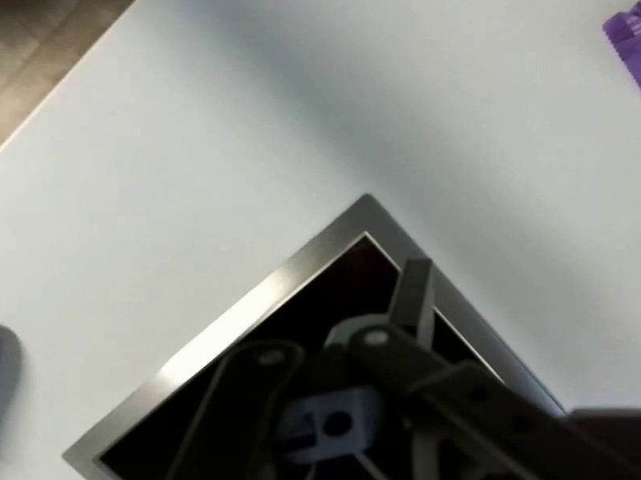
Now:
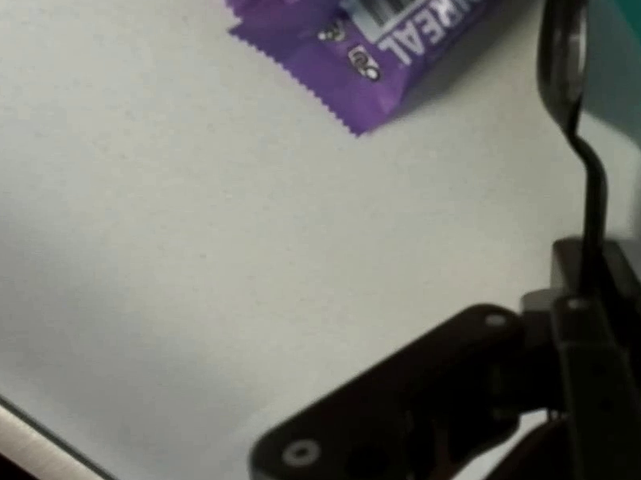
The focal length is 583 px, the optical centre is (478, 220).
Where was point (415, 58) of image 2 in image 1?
out of view
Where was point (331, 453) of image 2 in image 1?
on the gripper
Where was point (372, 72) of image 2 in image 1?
out of view
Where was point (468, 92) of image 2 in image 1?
out of view
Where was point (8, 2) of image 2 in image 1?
[489, 36]
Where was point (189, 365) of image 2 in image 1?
[529, 234]
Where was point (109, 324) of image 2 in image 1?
[492, 208]
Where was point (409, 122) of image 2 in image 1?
out of view
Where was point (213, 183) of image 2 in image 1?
[566, 126]
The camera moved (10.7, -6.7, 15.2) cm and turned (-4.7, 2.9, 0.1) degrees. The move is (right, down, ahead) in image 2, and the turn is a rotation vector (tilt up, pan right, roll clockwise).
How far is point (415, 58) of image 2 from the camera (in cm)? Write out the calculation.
In image 1: out of view, so can't triangulate
Depth by eye ≈ 13.8 cm
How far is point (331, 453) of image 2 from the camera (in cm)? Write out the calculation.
In image 1: it moves with the camera, so can't triangulate
Depth by eye ≈ 8.5 cm
